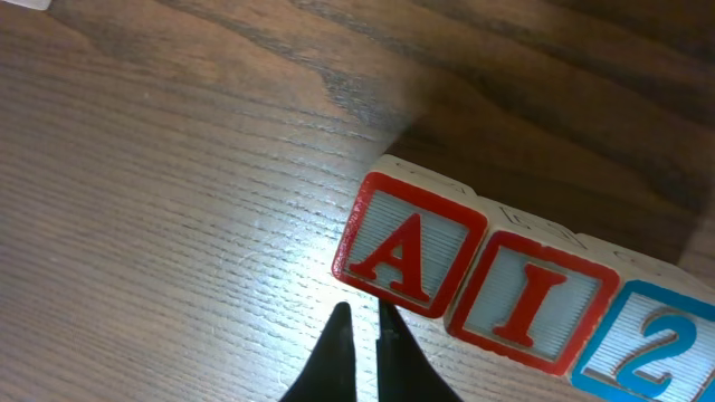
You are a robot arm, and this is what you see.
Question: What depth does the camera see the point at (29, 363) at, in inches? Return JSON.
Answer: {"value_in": 6.3}

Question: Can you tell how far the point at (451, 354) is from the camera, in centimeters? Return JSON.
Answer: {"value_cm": 12.1}

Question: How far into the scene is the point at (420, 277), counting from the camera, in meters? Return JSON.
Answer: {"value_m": 0.084}

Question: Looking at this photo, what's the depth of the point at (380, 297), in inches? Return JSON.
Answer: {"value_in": 3.4}

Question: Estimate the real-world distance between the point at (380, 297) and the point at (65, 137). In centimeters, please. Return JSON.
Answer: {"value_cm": 12.6}

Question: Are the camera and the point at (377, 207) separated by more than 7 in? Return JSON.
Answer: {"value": false}

